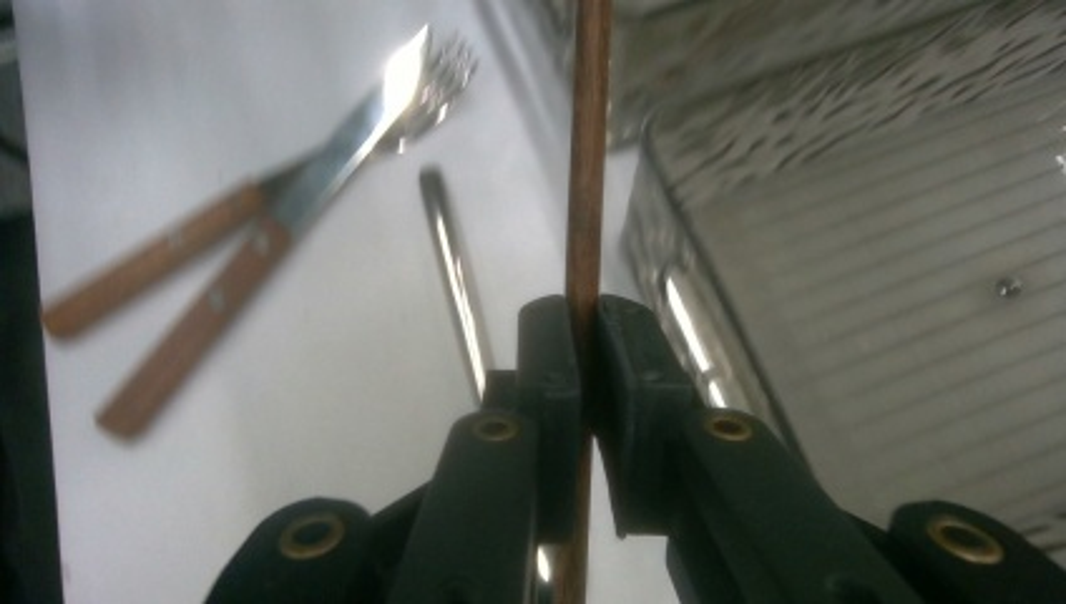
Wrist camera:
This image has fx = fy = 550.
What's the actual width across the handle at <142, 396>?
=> 0.015 m
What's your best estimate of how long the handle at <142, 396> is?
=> 0.096 m
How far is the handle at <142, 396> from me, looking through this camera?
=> 0.203 m
